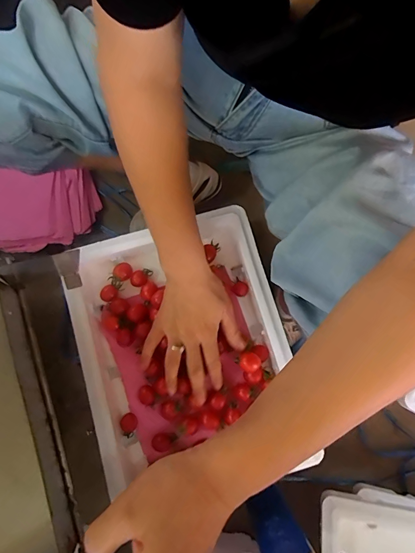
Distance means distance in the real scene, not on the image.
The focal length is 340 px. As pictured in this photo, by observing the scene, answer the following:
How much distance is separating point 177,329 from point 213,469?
0.213m

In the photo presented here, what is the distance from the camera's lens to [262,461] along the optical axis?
22.4 centimetres

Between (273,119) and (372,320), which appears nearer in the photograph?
(372,320)

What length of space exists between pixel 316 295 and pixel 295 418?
5.81 inches

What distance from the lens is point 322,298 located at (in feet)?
1.127

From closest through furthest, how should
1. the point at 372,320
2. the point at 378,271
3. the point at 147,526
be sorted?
1. the point at 147,526
2. the point at 372,320
3. the point at 378,271

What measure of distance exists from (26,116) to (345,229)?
1.393 ft

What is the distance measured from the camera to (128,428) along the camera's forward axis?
0.449m

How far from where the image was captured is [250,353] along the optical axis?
44.5cm

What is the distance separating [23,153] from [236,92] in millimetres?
316

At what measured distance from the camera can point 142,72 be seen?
303 mm

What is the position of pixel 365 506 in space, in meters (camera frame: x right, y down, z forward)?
(0.233, 0.339, 0.502)

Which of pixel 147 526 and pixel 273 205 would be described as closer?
pixel 147 526

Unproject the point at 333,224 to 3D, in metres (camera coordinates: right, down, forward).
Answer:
(0.128, -0.053, 0.347)

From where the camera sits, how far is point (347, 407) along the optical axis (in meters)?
0.234

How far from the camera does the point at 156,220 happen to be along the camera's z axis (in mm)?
373

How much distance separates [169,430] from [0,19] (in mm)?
1038

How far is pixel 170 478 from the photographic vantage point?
8.66 inches

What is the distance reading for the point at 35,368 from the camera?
15.25 inches

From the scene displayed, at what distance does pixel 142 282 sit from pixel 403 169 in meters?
0.345

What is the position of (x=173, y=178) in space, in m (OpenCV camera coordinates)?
(-0.036, -0.102, 0.354)

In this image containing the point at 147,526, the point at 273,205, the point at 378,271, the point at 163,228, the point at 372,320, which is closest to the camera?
the point at 147,526

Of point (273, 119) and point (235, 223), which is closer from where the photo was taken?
point (273, 119)
